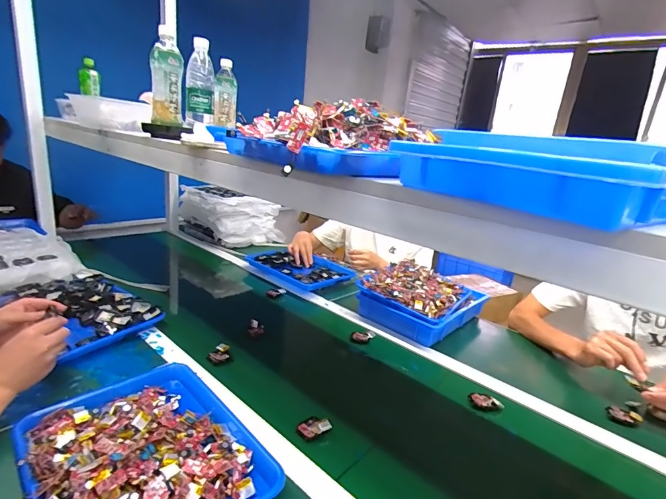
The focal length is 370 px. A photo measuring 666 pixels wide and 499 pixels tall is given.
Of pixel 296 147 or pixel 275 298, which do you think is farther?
pixel 275 298

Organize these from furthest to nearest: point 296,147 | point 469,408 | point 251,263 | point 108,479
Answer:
point 251,263 > point 469,408 > point 108,479 > point 296,147

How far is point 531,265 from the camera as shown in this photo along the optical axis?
317 mm

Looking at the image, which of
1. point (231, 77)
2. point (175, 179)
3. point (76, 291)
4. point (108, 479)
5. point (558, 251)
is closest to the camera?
point (558, 251)

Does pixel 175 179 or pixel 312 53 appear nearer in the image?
pixel 175 179

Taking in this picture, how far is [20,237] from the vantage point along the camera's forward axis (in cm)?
104.5

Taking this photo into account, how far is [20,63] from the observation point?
3.090 ft

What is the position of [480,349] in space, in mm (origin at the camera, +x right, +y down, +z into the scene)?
(393, 268, 988)

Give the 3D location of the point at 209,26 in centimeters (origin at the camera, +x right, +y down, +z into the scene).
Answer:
(-47.5, -85.9, 142.2)

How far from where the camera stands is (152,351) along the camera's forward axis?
73.3cm

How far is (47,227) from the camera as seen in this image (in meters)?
1.165

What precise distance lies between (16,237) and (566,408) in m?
1.468

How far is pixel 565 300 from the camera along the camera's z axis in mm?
993

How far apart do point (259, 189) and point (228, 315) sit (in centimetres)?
151.4

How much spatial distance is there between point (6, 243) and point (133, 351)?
589mm

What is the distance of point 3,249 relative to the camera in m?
0.918

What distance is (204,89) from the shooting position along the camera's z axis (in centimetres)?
84.6

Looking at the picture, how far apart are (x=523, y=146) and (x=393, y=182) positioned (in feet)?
0.434

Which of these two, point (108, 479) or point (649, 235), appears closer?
point (649, 235)

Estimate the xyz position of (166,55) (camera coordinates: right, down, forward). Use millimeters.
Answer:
(-325, -380, 723)

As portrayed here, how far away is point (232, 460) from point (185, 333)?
120.3cm

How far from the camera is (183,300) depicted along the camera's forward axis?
173.3 centimetres

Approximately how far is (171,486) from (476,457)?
109.6 centimetres
